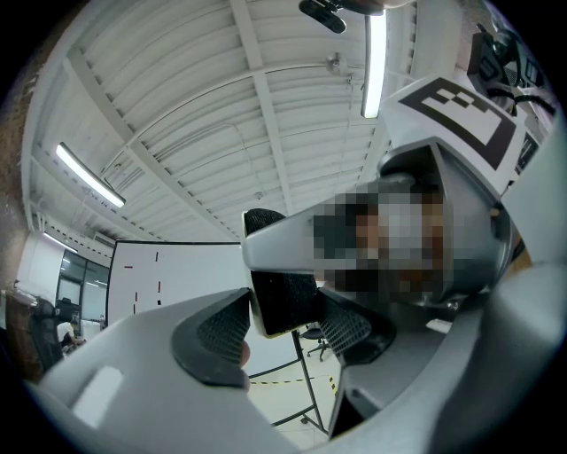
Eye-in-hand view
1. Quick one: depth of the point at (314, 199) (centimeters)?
285.1
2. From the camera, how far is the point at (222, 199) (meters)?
2.237
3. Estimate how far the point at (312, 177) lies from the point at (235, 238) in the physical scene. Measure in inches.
95.3
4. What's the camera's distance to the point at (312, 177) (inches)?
89.3
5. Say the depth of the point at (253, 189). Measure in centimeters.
221.5
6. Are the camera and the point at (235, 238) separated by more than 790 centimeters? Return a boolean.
false
